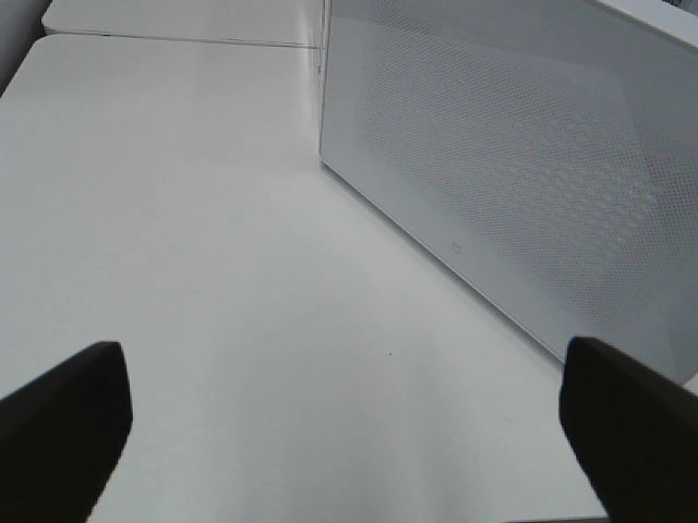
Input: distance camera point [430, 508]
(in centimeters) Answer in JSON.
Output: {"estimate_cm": 33.4}
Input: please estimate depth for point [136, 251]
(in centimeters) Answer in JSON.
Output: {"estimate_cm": 45.7}
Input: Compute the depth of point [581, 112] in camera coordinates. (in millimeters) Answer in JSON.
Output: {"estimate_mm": 303}
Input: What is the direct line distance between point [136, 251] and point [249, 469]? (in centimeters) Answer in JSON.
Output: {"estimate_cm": 21.1}
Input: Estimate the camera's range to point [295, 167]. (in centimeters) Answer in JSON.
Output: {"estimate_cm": 54.2}
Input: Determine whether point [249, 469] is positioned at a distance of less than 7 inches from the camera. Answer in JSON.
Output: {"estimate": false}
